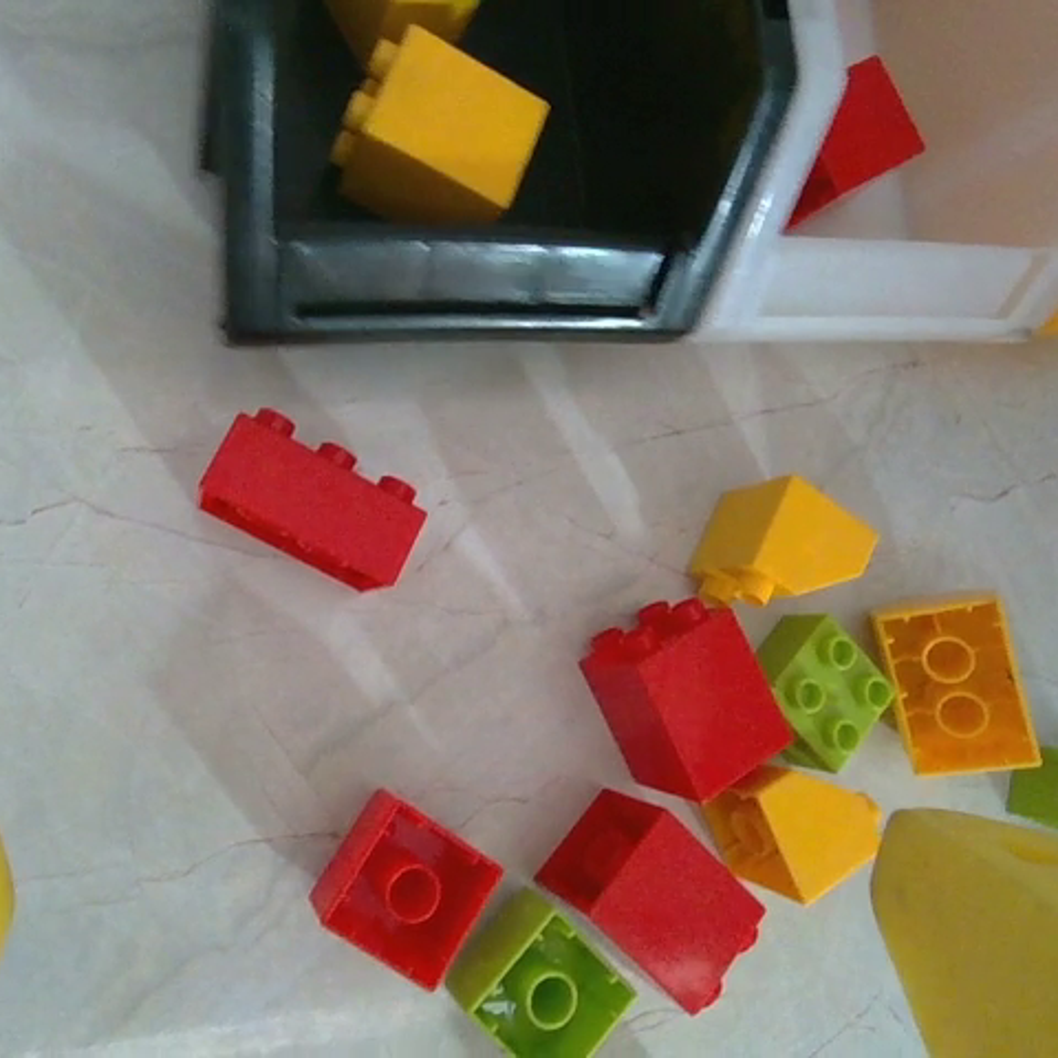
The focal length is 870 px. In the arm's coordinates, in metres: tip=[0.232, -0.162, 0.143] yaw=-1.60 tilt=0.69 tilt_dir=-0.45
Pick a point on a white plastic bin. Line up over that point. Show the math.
White plastic bin: at (887, 283)
Where the gripper would land: (272, 756)
Offset right in the image: about 0.157 m
Offset up in the image: about 0.123 m
Image right, in the arm's axes = (cos(yaw), sin(yaw)) = (cos(-1.60), sin(-1.60)) = (-0.029, -1.000)
Image up, in the arm's axes = (-sin(yaw), cos(yaw)) = (1.000, -0.029)
Move = offset right * image right + offset up * image up = 0.157 * (-0.029, -1.000) + 0.123 * (1.000, -0.029) = (0.118, -0.161) m
Goal = tip + move = (0.232, -0.162) + (0.118, -0.161) = (0.350, -0.323) m
Length of the move = sqrt(0.118^2 + (-0.161)^2) = 0.200 m
Lined up to begin with (within 0.02 m)? 0.200 >= 0.02, so no
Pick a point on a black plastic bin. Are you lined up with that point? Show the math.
Black plastic bin: at (468, 276)
Where the gripper would land: (272, 756)
Offset right in the image: about 0.037 m
Offset up in the image: about 0.109 m
Image right, in the arm's axes = (cos(yaw), sin(yaw)) = (cos(-1.60), sin(-1.60)) = (-0.029, -1.000)
Image up, in the arm's axes = (-sin(yaw), cos(yaw)) = (1.000, -0.029)
Move = offset right * image right + offset up * image up = 0.037 * (-0.029, -1.000) + 0.109 * (1.000, -0.029) = (0.108, -0.040) m
Goal = tip + move = (0.232, -0.162) + (0.108, -0.040) = (0.340, -0.202) m
Length of the move = sqrt(0.108^2 + (-0.040)^2) = 0.115 m
Lined up (within 0.02 m)? 0.115 >= 0.02, so no
